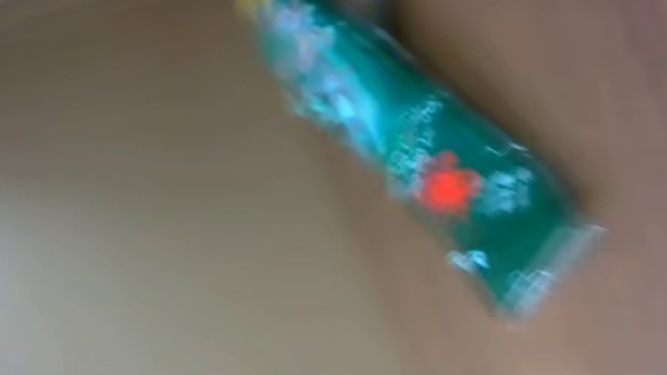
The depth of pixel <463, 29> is 313 millimeters.
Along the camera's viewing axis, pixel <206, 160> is 656 millimeters out.
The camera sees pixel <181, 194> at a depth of 641 millimeters.
